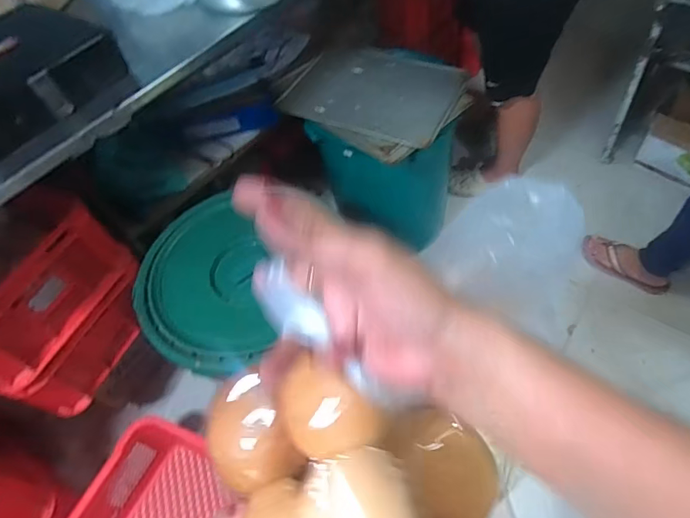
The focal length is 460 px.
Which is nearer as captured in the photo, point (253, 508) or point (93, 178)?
point (253, 508)

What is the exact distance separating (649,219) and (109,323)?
1.811 meters

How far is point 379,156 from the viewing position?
1113 mm

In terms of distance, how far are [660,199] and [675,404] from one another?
80.2cm

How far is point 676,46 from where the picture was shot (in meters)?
1.783

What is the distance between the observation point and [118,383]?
133.4cm

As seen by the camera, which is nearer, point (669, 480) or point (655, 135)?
point (669, 480)

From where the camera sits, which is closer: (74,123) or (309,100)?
(74,123)

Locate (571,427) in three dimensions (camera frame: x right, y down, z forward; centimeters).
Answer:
(10.2, 7.6, 20.0)

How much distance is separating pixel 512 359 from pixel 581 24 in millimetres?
2437

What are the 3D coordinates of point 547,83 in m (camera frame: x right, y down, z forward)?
(1.043, -0.897, 2.260)

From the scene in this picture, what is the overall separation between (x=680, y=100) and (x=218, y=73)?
1.633 m

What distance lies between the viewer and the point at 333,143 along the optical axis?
3.984 feet

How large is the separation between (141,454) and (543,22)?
153.3cm

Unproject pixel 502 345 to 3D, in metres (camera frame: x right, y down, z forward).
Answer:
(0.075, 0.040, 0.210)

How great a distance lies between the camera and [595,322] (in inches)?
51.39

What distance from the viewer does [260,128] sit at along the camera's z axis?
1612mm

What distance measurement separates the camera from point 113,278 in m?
1.074

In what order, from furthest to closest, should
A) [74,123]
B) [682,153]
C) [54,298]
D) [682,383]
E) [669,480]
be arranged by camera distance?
[682,153]
[682,383]
[54,298]
[74,123]
[669,480]

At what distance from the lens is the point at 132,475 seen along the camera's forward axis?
1229mm

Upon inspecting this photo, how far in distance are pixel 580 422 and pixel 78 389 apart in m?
1.146

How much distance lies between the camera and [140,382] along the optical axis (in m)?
1.376

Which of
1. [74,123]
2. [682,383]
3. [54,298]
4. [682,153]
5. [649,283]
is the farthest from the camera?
[682,153]
